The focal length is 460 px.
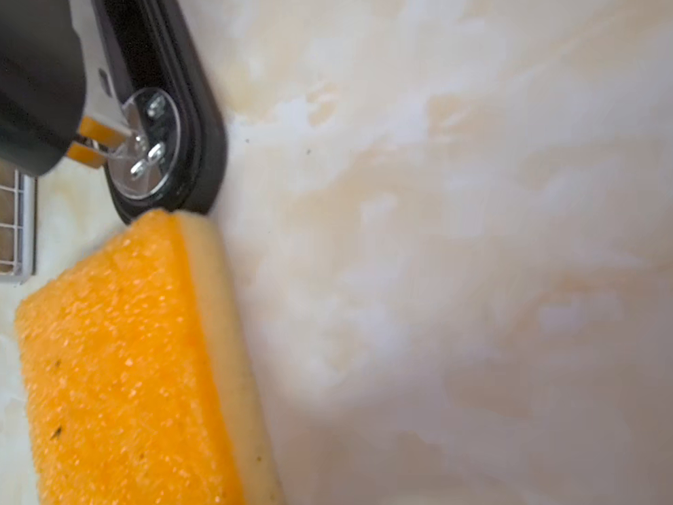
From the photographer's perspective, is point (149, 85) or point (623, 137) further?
point (149, 85)

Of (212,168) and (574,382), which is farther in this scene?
(212,168)

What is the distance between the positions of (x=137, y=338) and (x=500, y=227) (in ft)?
0.274

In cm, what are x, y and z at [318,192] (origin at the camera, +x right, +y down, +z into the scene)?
(-0.5, -1.3, 11.1)

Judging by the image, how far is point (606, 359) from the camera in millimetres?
85

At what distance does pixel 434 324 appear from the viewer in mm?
97

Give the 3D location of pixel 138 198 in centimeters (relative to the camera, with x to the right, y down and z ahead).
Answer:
(-5.6, -1.4, 12.2)

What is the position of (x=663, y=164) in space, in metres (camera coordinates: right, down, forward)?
(0.050, -0.012, 0.086)

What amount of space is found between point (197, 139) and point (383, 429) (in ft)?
0.264

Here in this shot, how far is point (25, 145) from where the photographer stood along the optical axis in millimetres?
85

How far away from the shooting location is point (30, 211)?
0.159m

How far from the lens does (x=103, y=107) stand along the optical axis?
102 millimetres

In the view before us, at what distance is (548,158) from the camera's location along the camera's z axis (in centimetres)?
9.3

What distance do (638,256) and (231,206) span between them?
0.084 metres

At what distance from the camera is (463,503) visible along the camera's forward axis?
9.0 centimetres

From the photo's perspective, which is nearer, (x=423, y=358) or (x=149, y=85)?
(x=423, y=358)

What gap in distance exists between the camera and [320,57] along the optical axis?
0.114 meters

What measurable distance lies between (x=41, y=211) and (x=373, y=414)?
0.144 m

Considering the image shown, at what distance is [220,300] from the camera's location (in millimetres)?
112

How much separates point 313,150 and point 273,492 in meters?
0.076
